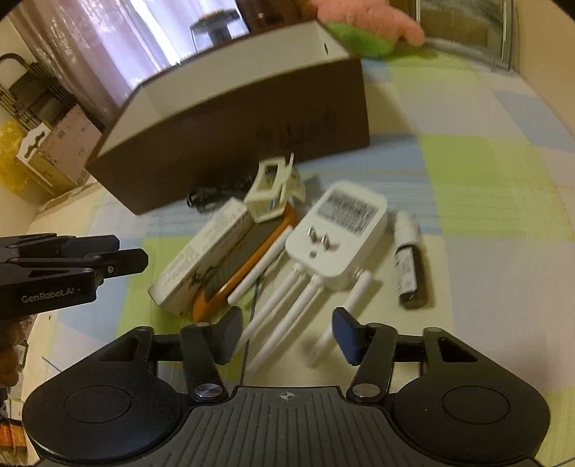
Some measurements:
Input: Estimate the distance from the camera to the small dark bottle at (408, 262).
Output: 0.193m
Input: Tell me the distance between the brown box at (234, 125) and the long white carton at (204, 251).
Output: 0.132m
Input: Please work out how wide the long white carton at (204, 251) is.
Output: 0.036m
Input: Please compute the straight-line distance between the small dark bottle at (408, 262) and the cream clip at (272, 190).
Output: 0.136m
